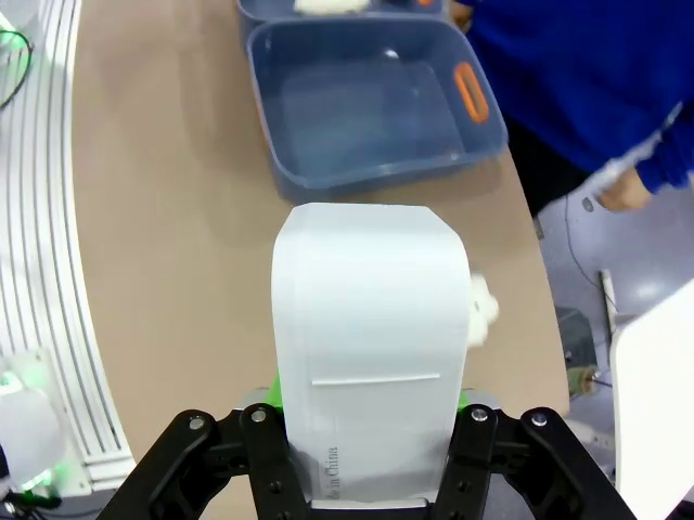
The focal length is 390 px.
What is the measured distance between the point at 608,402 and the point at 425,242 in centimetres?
213.2

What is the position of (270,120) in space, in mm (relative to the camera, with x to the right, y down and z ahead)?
(-95, -179, 452)

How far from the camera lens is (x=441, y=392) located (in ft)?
0.298

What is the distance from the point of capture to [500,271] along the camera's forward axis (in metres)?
0.513

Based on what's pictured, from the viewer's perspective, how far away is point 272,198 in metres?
0.447

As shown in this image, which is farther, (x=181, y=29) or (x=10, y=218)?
(x=10, y=218)

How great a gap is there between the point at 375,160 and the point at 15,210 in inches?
23.39

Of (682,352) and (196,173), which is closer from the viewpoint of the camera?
(196,173)

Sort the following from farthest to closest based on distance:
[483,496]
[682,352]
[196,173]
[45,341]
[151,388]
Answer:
1. [682,352]
2. [45,341]
3. [196,173]
4. [151,388]
5. [483,496]

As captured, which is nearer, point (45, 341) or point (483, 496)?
point (483, 496)

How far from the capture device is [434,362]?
87 mm

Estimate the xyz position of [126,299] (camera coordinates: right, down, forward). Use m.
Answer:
(-0.248, 0.036, 0.391)

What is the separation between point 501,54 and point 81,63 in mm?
646

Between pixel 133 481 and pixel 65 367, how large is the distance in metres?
0.568

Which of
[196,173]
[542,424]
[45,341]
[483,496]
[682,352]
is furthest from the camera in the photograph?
[682,352]

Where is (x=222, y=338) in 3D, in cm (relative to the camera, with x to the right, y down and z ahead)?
(-13.8, 7.9, 41.4)

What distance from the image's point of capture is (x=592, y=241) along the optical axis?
5.616 feet

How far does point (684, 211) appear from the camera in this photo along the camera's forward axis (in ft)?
6.705

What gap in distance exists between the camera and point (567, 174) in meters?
0.659

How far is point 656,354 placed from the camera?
60.7cm

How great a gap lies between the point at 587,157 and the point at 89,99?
0.780m

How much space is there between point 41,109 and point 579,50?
0.887 meters

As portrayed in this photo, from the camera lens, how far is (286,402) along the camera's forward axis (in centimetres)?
8.9
